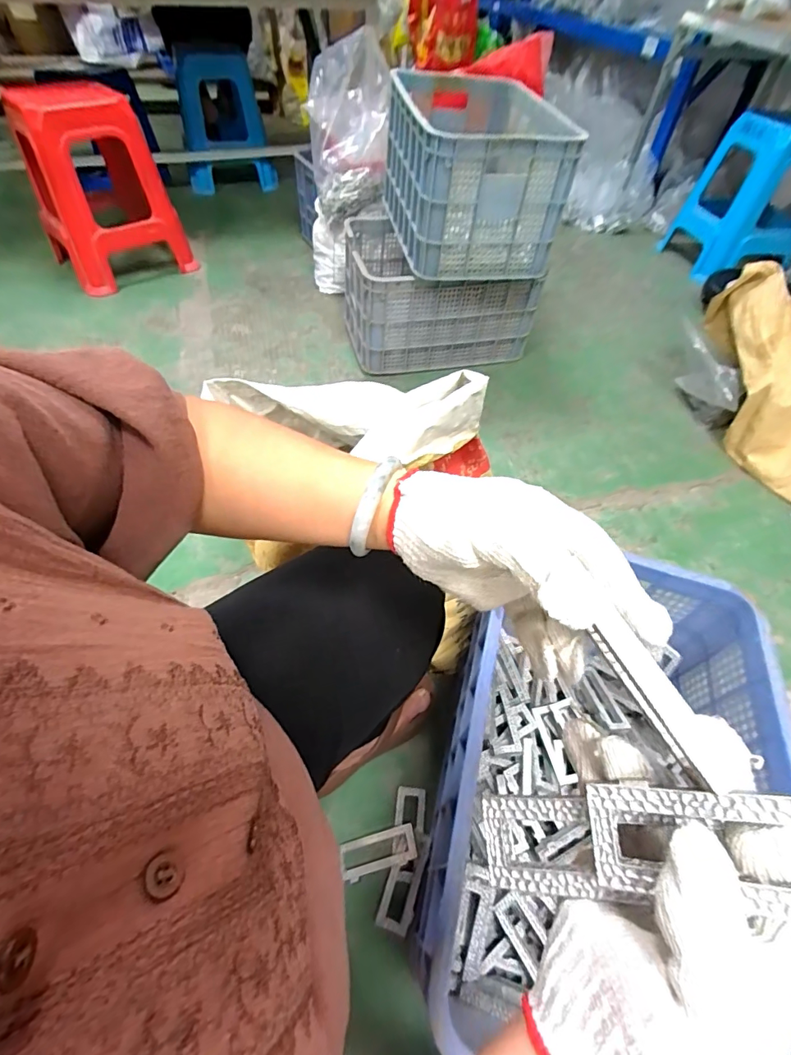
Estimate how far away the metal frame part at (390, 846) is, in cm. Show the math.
Opposite edges: (341, 864), (415, 841)
Physical span ≈ 10.8 cm
Span in the image = √((415 - 341)² + (864 - 841)²) = 77 px
Focal length ≈ 460 px
Depth = focal length × physical span / span in the image = 460 × 10.8 / 77 = 64.5 cm
